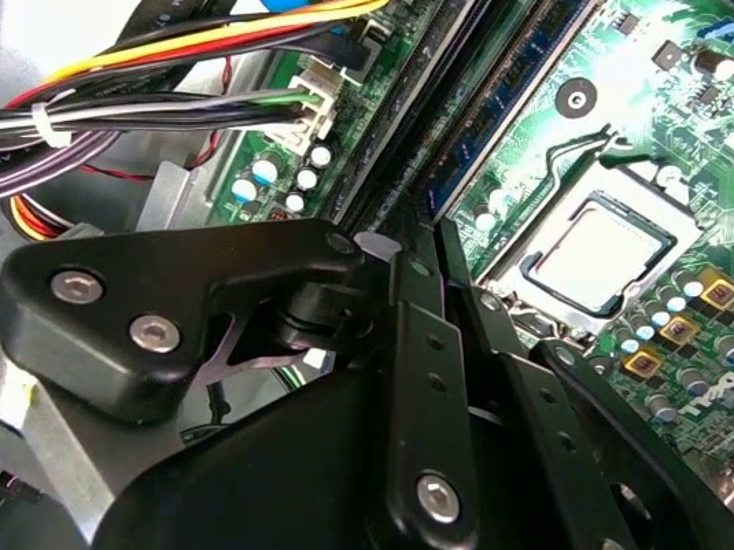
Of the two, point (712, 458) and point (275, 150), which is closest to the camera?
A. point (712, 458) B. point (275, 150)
B
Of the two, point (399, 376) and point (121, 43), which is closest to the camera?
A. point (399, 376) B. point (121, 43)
A
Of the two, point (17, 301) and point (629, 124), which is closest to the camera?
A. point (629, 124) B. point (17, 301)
B
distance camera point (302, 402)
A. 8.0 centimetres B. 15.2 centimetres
A
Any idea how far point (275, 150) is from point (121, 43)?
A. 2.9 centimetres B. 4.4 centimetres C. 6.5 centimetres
C
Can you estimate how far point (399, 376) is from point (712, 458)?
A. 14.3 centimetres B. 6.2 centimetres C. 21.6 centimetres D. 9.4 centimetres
C
